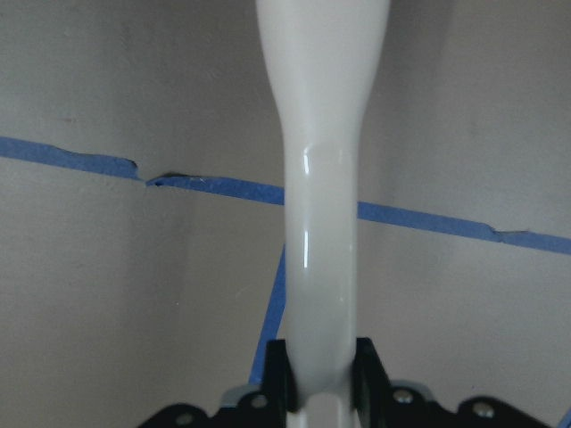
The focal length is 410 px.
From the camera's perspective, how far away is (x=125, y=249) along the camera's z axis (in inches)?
8.61

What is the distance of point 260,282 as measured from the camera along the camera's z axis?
0.233 m

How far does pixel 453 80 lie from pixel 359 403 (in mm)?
145

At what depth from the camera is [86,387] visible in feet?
0.857

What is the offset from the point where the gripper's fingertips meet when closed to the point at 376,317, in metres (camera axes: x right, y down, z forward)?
(0.042, 0.004, 0.089)

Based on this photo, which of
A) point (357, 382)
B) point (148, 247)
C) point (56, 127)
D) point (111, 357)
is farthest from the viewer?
point (111, 357)

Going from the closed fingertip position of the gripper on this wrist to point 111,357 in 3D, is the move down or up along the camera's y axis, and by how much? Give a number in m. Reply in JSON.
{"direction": "down", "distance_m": 0.028}

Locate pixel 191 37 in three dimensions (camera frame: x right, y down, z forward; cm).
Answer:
(-4.0, -7.6, 17.5)

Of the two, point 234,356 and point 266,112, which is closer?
point 266,112

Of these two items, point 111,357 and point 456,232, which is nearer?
point 456,232

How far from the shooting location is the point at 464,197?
217 millimetres

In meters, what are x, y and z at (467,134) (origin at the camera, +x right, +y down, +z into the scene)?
(0.088, -0.040, 0.201)

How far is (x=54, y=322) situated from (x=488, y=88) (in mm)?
261

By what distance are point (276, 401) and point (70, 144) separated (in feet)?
0.496

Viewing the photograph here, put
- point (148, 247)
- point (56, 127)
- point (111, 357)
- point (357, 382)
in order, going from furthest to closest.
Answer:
1. point (111, 357)
2. point (148, 247)
3. point (56, 127)
4. point (357, 382)

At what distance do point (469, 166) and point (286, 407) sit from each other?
0.146 metres

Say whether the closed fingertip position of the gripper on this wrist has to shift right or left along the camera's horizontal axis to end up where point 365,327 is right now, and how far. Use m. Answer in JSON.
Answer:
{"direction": "right", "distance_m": 0.036}

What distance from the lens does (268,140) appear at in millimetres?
197

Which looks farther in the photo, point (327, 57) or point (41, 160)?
point (41, 160)

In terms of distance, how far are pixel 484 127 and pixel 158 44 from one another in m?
0.155

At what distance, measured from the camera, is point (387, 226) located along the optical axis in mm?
222

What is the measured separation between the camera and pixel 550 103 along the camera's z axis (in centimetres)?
19.7

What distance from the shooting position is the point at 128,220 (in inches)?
8.32

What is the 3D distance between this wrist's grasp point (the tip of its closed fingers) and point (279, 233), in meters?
0.078

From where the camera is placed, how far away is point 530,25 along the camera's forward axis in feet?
0.592

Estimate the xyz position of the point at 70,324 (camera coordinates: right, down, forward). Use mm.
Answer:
(-125, 63, 238)

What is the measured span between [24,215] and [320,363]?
166 mm
